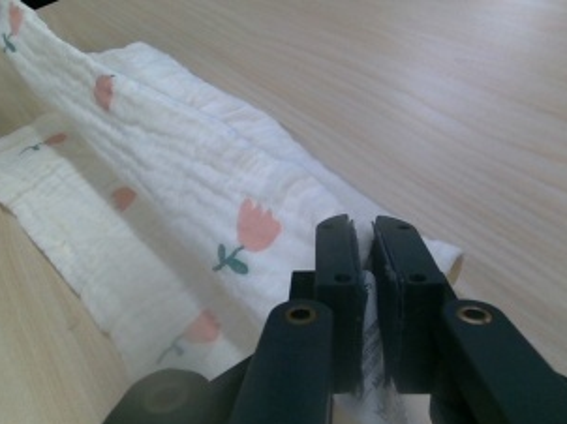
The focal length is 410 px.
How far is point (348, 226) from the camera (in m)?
0.10
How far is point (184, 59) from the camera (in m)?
0.32
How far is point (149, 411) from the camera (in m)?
0.05
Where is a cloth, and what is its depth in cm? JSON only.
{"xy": [168, 196], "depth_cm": 17.9}
